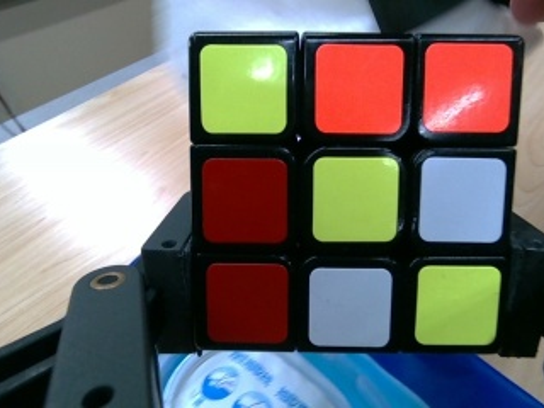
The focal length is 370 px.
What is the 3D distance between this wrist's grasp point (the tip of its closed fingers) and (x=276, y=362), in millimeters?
66

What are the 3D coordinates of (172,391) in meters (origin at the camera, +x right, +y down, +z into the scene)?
(-0.036, 0.068, 0.136)

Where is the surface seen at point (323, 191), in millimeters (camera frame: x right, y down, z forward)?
(9, -2, 62)

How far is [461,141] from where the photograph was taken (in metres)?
0.06

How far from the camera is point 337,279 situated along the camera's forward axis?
2.55 inches

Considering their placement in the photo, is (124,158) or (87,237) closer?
(87,237)

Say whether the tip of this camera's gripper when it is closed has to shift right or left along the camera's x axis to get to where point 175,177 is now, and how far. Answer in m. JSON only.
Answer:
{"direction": "left", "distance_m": 0.094}

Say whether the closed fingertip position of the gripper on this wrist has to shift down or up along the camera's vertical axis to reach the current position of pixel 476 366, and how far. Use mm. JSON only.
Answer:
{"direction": "down", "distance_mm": 55}

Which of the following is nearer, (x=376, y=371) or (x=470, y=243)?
(x=470, y=243)

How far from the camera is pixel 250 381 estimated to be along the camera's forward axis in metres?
0.14

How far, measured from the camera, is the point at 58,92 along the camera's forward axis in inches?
56.50

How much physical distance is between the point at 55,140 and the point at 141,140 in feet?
0.36

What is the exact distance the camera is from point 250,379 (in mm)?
135

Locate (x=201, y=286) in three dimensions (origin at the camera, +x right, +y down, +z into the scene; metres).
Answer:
(-0.013, 0.015, 0.069)

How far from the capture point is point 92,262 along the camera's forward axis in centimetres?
24.7

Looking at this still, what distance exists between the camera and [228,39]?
0.06 metres

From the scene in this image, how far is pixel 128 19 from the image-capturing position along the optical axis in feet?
5.03

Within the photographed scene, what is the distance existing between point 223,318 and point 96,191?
279mm

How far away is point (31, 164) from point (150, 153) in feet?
0.41

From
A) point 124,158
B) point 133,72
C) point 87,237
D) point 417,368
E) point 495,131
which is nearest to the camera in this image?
point 495,131

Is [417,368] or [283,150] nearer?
[283,150]

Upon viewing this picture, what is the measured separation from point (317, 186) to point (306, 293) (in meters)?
0.02

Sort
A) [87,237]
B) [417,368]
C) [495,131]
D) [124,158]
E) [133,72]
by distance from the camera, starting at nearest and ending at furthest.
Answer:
1. [495,131]
2. [417,368]
3. [87,237]
4. [124,158]
5. [133,72]

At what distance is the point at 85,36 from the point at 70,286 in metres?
1.50

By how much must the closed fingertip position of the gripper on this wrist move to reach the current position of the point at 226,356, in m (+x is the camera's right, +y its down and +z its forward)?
(-0.034, 0.057, 0.033)

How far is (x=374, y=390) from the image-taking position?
134 millimetres

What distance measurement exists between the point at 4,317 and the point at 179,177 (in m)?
0.14
